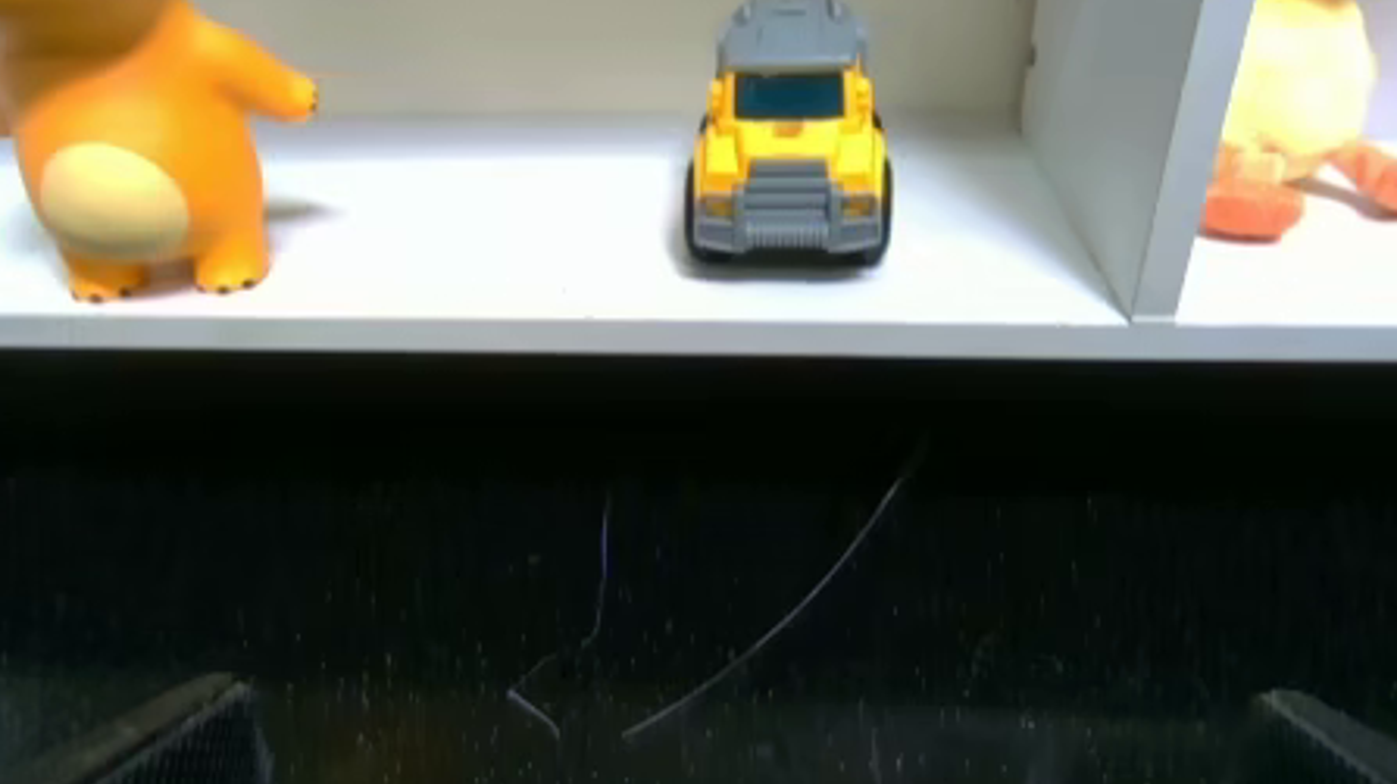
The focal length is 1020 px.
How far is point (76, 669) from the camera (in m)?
0.316
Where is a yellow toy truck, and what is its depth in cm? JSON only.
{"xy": [792, 173], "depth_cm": 29.3}
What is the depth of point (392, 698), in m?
0.303
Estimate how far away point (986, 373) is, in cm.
45.3
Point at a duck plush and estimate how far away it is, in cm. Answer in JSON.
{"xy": [1292, 129], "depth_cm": 33.6}
